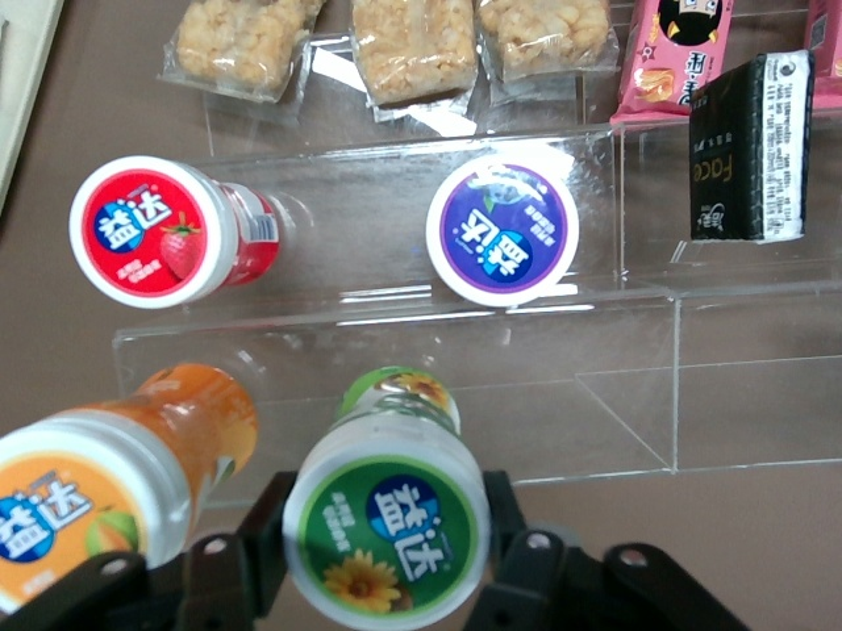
**Question:** I need the width of the black packet.
**Answer:** Roughly 2.0 in

**Question:** Can you estimate how long the black packet is?
**Answer:** Roughly 2.8 in

